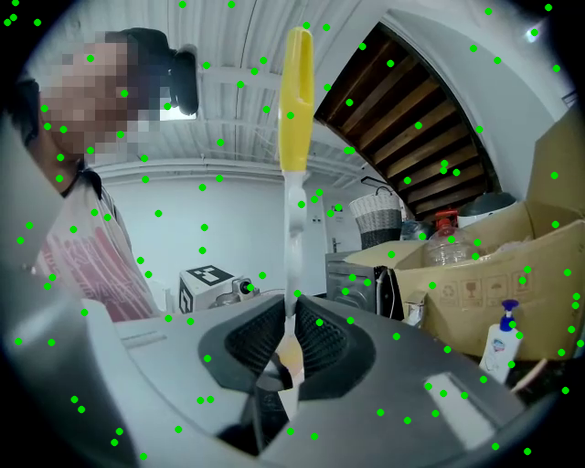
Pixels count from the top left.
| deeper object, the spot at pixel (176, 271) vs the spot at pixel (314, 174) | the spot at pixel (314, 174) |
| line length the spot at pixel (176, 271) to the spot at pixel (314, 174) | 3.10 meters |
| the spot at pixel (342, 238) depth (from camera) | 2.89 meters |
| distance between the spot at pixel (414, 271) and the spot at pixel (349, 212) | 2.98 meters |
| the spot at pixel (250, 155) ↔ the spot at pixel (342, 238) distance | 2.42 meters |
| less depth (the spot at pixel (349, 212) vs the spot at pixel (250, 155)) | the spot at pixel (250, 155) |
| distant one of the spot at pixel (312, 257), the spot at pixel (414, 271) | the spot at pixel (312, 257) |
